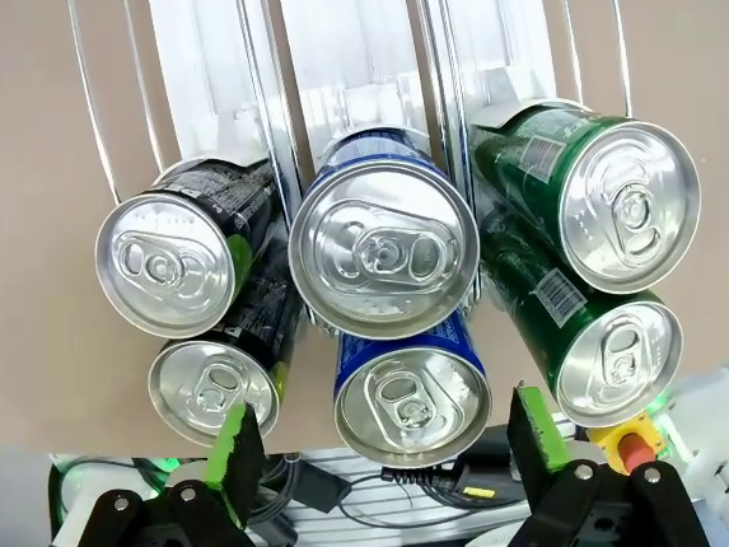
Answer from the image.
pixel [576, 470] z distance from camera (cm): 9
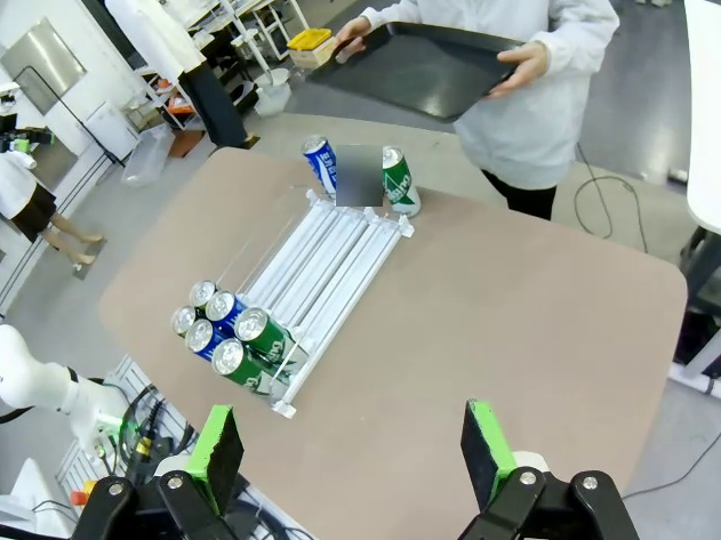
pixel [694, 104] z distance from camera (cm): 65
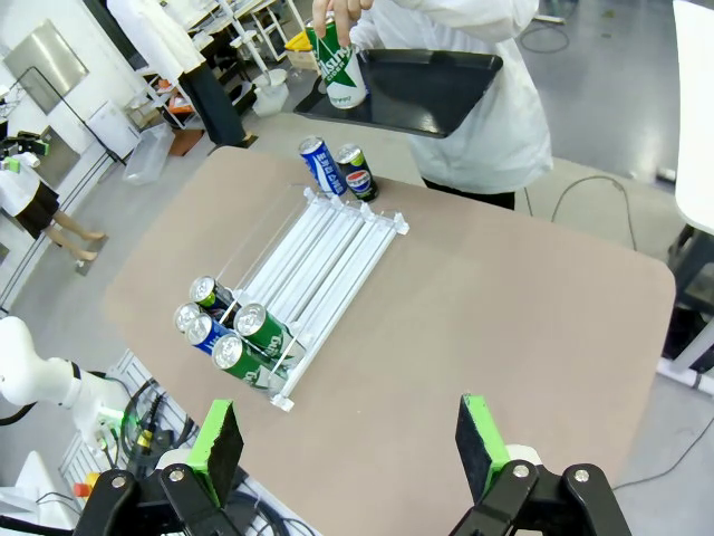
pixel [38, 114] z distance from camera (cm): 287
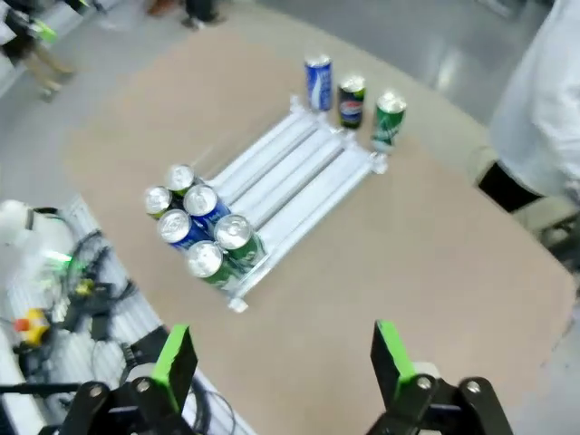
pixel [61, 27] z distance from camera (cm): 271
